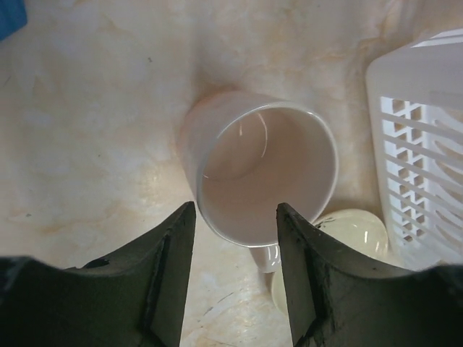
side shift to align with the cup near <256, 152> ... 1.7 centimeters to the right
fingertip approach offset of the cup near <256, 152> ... 9.3 centimeters
